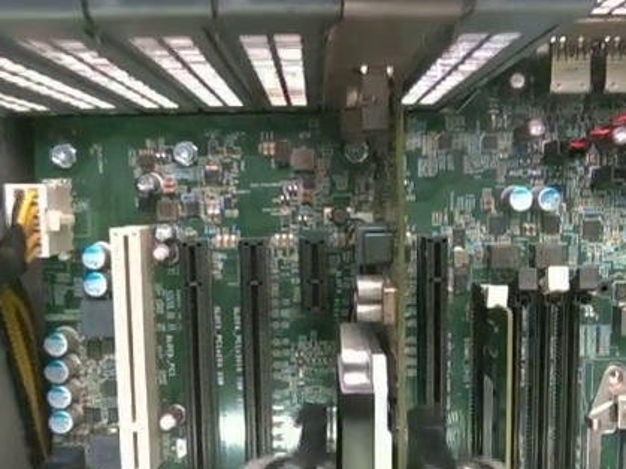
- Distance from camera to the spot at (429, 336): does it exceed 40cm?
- No.
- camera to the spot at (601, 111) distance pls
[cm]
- Close to 20.1cm.
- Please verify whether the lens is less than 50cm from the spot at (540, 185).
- Yes.
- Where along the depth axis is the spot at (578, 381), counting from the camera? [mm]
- Somewhere near 207mm.
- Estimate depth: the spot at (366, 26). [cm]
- About 10.4cm from the camera.
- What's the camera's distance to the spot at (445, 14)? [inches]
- 3.9in.
